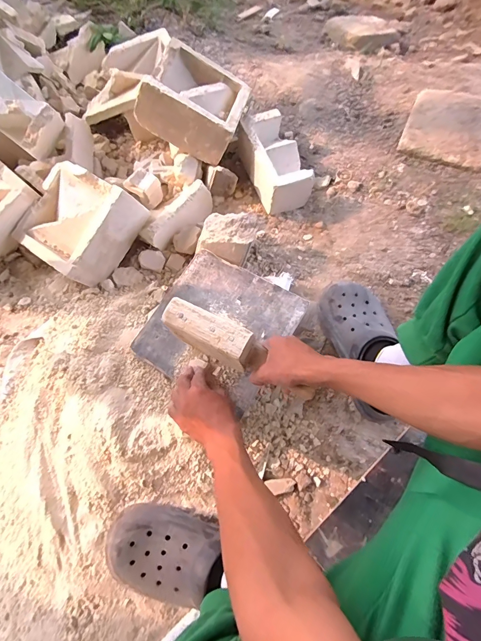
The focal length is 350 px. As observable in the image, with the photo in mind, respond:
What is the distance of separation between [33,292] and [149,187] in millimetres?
332

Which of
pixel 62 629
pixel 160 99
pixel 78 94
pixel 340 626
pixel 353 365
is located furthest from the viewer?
pixel 78 94

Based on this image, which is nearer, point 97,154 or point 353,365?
point 353,365

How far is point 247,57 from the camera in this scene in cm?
95.8

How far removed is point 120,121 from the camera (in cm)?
87.8

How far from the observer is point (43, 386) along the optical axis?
62.0cm

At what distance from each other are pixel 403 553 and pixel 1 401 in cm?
67.5

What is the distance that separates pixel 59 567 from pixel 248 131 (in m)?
0.862

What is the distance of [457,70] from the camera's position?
970mm

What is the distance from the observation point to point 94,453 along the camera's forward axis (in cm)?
56.9

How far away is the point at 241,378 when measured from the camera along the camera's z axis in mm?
606

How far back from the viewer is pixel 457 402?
13.53 inches

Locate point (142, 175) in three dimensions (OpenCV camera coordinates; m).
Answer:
(-0.212, -0.315, 0.758)

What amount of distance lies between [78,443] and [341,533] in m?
0.423

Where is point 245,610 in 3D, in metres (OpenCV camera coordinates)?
(0.004, 0.207, 0.253)

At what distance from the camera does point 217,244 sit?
2.282 feet

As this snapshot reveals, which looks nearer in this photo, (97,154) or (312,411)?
(312,411)

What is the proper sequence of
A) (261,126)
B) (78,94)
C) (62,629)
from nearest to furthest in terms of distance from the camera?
1. (62,629)
2. (261,126)
3. (78,94)

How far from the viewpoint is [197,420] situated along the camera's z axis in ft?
1.636

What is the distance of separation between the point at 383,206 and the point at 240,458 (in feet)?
2.173

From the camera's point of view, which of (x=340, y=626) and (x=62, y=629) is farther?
(x=62, y=629)

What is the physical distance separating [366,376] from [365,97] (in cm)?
86.6

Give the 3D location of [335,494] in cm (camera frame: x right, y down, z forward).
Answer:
(16.6, 30.5, 61.7)
